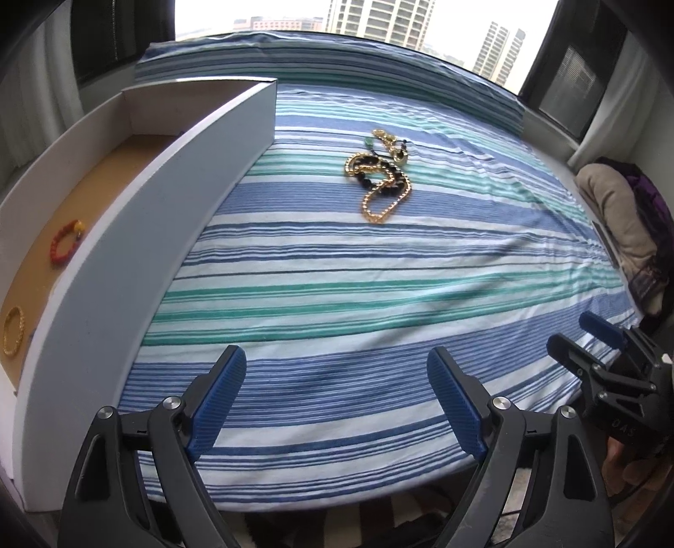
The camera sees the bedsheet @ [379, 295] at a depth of 20.3 centimetres.
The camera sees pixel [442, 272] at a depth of 22.7 centimetres.
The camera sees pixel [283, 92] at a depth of 40.4 centimetres.
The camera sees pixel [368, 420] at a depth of 15.2 centimetres.
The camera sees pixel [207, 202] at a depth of 20.0 centimetres.
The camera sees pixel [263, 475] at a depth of 12.2 centimetres.
